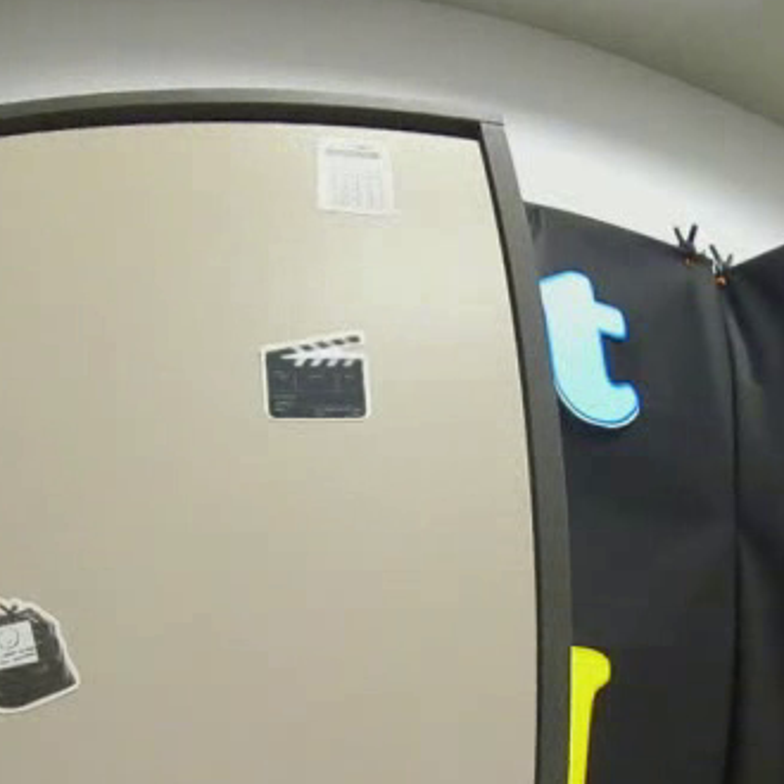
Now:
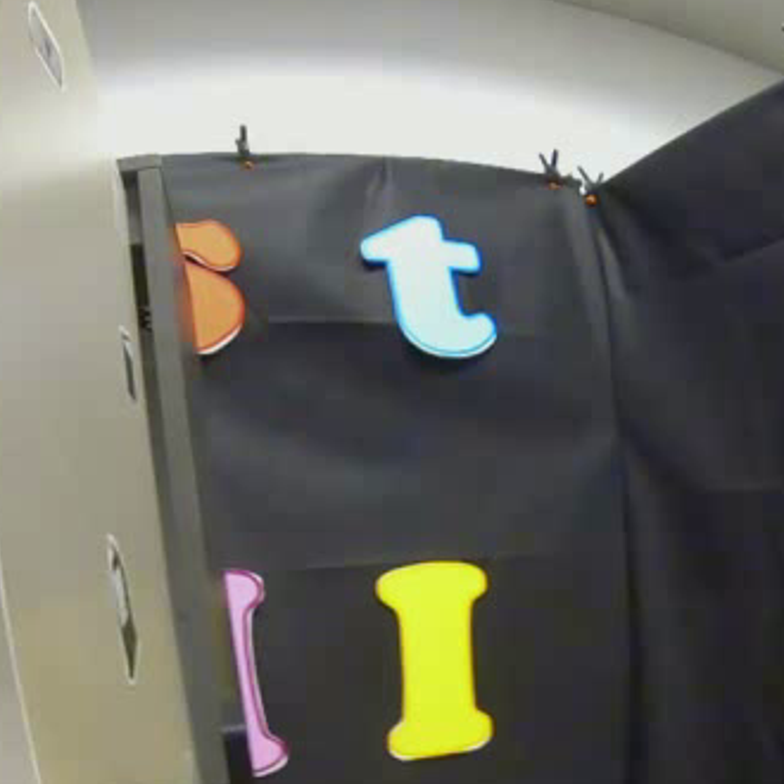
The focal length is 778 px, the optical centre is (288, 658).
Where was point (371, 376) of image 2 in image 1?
hidden
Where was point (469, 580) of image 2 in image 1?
[596, 668]
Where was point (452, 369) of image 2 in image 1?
[595, 441]
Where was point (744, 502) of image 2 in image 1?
out of view
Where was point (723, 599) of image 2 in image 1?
out of view
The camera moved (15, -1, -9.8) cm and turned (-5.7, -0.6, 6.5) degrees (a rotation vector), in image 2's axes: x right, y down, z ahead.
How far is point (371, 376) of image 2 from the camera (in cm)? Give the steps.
In image 1: hidden, so can't triangulate
Estimated depth ≈ 103.5 cm
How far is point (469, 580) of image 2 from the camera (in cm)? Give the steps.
In image 1: (596, 668)
Lens distortion: too large to triangulate
Estimated depth ≈ 110.5 cm
